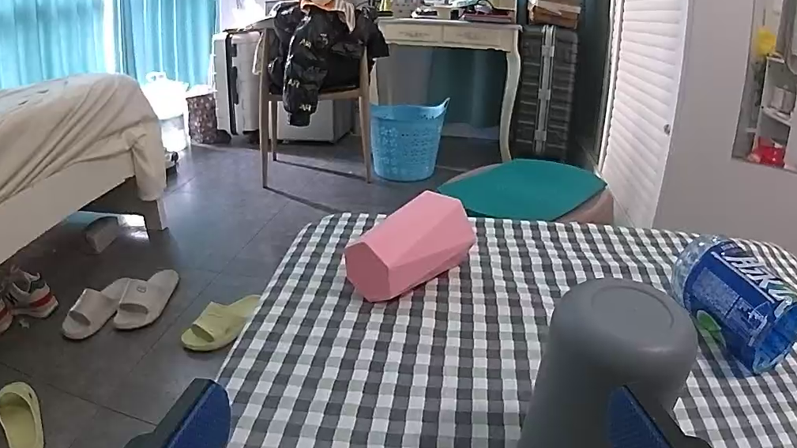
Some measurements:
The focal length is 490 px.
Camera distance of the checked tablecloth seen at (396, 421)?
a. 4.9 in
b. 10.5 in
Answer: b.
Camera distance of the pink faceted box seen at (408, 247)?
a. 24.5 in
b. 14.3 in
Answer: b.
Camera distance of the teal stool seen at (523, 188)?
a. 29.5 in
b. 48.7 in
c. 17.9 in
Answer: a.
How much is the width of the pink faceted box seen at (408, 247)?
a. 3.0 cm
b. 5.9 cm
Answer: b.
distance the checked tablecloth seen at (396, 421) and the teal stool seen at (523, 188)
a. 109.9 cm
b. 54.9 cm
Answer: b.
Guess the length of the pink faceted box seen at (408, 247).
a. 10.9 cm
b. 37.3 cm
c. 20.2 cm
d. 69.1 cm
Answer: a.
